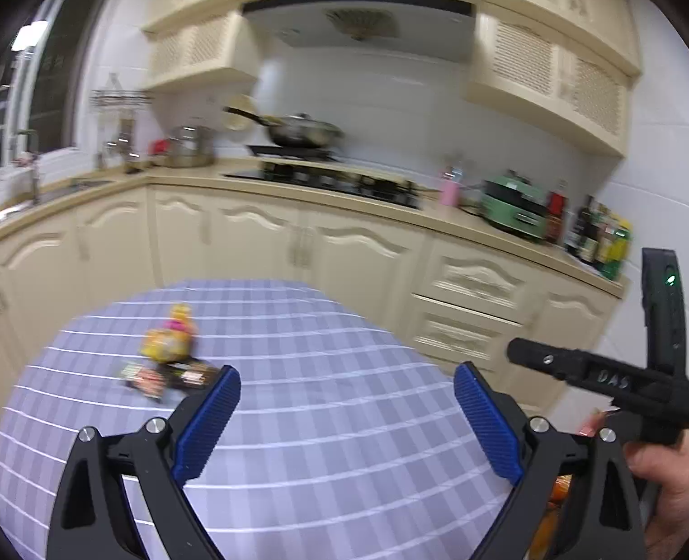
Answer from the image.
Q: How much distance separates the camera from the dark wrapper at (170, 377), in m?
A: 0.221 m
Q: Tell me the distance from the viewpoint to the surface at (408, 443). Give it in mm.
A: 220 mm
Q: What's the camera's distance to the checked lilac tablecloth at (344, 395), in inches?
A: 10.5 in
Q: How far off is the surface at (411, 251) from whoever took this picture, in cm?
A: 83.5 cm
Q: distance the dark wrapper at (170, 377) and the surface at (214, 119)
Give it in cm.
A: 170.7 cm
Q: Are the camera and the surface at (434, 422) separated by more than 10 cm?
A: yes
